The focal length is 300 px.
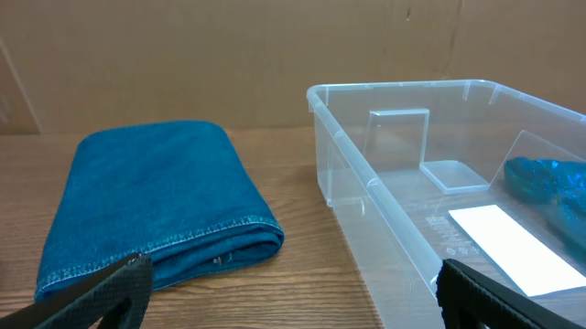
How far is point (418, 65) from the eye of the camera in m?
0.589

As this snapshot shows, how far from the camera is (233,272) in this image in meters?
0.296

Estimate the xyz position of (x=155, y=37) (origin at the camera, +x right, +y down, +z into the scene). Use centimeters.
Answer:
(-24.2, -22.4, 51.3)

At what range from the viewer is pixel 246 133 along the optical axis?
22.97 inches

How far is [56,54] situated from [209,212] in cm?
46.3

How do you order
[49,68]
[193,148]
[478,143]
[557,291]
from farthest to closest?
1. [49,68]
2. [478,143]
3. [193,148]
4. [557,291]

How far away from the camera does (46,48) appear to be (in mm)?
504

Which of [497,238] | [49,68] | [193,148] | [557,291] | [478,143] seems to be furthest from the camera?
[49,68]

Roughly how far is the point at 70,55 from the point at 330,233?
53.6 cm

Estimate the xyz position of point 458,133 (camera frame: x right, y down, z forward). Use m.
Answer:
(0.258, -0.050, 0.466)

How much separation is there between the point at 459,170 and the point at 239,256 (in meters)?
0.361

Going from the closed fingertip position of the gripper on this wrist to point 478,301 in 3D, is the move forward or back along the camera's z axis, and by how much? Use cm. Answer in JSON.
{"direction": "back", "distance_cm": 2.1}

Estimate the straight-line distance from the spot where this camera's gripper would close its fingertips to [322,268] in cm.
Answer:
22.1

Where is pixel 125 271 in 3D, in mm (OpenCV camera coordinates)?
(-46, 29, 81)

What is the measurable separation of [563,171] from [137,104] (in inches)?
26.02

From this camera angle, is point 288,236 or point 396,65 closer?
point 288,236

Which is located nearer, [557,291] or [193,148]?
[557,291]

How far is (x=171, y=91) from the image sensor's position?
56.2 centimetres

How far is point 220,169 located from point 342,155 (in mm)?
165

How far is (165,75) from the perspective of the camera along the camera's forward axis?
0.546 meters

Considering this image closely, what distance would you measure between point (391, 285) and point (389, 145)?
27.3 centimetres

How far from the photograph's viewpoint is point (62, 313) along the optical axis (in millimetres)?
60

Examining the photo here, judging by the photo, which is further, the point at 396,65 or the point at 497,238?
the point at 396,65

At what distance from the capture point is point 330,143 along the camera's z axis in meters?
0.304

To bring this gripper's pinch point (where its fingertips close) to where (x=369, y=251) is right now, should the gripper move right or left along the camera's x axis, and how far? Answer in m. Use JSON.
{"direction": "right", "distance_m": 0.068}

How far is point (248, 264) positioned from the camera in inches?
11.80

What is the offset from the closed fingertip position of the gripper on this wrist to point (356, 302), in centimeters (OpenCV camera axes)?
(5.8, 9.1, 17.5)
